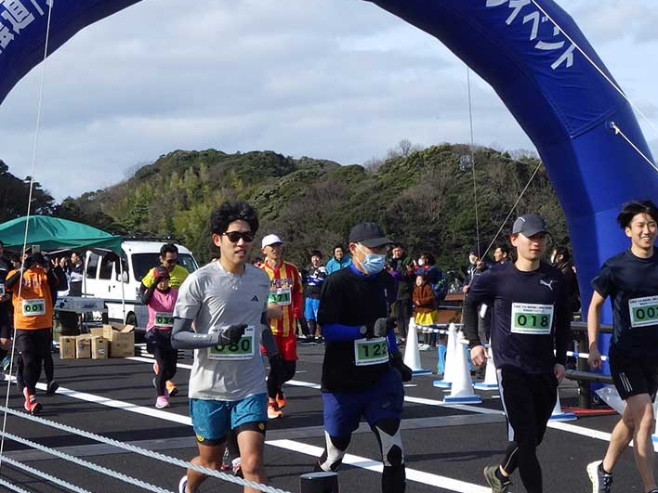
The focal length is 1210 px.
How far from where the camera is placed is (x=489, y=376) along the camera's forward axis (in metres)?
15.4

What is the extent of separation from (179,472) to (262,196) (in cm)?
5157

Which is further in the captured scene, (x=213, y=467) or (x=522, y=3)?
(x=522, y=3)

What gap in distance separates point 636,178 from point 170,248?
5.34m

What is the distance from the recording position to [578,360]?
1340 cm

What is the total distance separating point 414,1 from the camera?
13.0 m

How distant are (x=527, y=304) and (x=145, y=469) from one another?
158 inches

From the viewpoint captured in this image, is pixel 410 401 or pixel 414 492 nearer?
pixel 414 492

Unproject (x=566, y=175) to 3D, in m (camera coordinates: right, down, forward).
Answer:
(2.68, -0.80, 13.54)

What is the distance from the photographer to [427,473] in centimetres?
957

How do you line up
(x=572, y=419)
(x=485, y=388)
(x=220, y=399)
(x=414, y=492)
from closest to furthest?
1. (x=220, y=399)
2. (x=414, y=492)
3. (x=572, y=419)
4. (x=485, y=388)

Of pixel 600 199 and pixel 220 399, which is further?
pixel 600 199

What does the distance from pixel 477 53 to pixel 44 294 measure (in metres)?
5.68

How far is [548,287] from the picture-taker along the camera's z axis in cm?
765

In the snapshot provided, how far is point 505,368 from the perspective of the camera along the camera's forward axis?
7635 mm

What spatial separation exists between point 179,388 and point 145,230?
187 feet

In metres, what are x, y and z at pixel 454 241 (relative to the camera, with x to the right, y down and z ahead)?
(4.85, -0.18, 46.66)

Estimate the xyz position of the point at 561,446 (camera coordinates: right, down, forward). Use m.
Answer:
(2.08, 1.79, 10.74)

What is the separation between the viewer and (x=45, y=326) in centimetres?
1401

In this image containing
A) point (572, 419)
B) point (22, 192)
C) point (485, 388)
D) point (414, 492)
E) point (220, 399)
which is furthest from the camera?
point (22, 192)

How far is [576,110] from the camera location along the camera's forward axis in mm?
13316

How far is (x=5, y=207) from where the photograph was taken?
49897mm

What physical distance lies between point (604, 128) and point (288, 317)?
408cm
